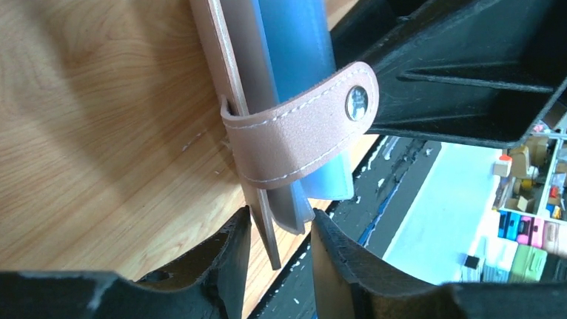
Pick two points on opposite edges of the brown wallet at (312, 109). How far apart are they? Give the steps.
Actual size ≈ 4.5 cm
Opposite edges: (227, 134), (378, 91)
Apparent size = √((378 - 227)² + (134 - 91)²) = 157 px
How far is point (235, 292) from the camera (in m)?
0.08
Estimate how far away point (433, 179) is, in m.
0.43
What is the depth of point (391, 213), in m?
0.35
